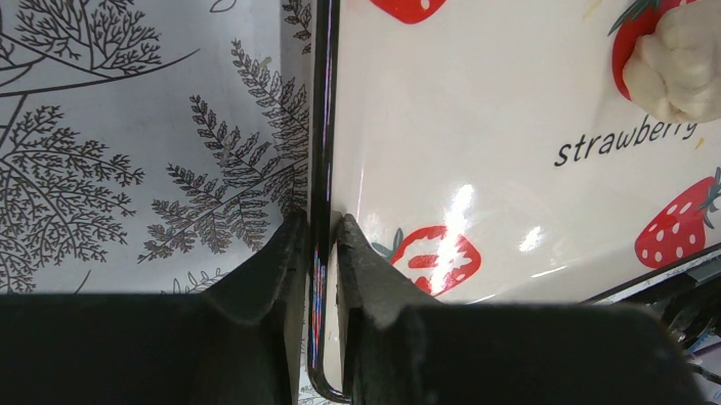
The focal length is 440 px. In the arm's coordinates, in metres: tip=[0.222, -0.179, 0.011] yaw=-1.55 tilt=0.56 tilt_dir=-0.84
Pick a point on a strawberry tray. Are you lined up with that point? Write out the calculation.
Strawberry tray: at (463, 101)
Where the gripper would land: (319, 222)
Offset right in the image ≈ 0.056 m
Offset up in the image ≈ 0.035 m
Image right, in the arm's axes = (cos(yaw), sin(yaw)) = (cos(-1.55), sin(-1.55)) = (0.021, -1.000)
Image up, in the arm's axes = (-sin(yaw), cos(yaw)) = (1.000, 0.021)
Move = offset right * image right + offset up * image up = 0.056 * (0.021, -1.000) + 0.035 * (1.000, 0.021) = (0.036, -0.055) m
Target = tip + move = (0.222, -0.179) + (0.036, -0.055) = (0.258, -0.234) m
Length of the move = sqrt(0.036^2 + (-0.055)^2) = 0.066 m
Lined up (within 0.02 m)? 0.066 >= 0.02, so no
